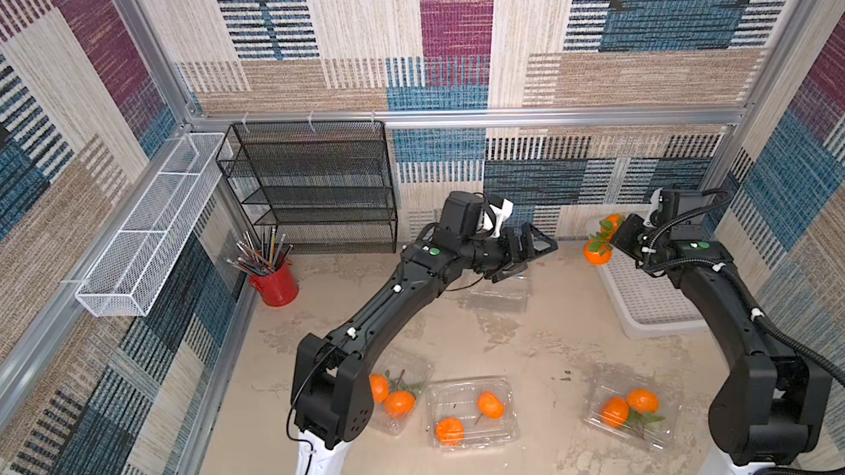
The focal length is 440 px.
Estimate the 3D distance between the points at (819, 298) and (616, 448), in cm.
45.7
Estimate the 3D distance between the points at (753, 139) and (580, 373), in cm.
64.3
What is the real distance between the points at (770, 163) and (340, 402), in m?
0.964
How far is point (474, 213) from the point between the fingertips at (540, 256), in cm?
19.4
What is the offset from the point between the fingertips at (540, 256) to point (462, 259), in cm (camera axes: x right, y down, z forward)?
-14.9, 1.6, -13.6
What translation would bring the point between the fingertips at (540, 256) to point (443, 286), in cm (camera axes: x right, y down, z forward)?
-17.9, 5.7, -15.3
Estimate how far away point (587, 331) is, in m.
1.046
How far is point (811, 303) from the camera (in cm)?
82.1
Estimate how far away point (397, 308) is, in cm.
60.7
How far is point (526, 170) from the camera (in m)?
1.099
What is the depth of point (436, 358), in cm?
100.9
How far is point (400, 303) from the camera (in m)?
0.616
